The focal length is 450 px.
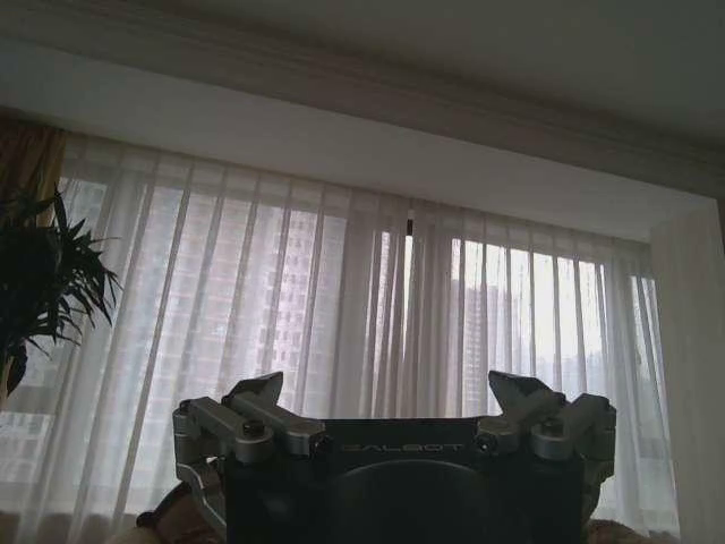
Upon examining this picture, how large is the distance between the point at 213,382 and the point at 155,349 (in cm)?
33.4

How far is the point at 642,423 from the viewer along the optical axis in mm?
2887

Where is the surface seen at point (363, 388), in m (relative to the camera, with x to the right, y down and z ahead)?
(-0.011, 0.615, 2.483)

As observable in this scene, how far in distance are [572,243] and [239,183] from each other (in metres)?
2.255

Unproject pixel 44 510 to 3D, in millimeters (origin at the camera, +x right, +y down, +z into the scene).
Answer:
(-1452, 1058, 2010)

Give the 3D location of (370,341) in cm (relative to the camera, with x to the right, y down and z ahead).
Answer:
(3.4, 36.8, 256.0)

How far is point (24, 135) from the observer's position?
2217 mm

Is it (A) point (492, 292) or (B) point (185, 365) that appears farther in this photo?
(A) point (492, 292)

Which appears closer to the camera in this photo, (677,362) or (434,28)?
(434,28)

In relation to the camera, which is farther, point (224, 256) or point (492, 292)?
point (492, 292)

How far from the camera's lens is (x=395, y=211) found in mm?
2813

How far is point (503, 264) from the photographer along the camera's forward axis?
293.1 cm

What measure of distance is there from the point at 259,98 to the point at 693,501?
9.039 ft

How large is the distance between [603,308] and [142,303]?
2.865 metres

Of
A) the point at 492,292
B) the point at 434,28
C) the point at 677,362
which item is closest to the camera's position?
the point at 434,28

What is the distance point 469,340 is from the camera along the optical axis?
2.736 m

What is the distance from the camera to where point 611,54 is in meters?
1.726

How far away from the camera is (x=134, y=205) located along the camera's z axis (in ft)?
7.960

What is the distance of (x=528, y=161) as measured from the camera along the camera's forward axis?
2094mm

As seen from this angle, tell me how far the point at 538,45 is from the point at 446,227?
131.7 centimetres

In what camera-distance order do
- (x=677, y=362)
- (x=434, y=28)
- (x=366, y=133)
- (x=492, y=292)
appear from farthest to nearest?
(x=492, y=292) → (x=677, y=362) → (x=366, y=133) → (x=434, y=28)

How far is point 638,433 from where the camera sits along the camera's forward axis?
9.405ft

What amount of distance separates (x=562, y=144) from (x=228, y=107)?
1.526m
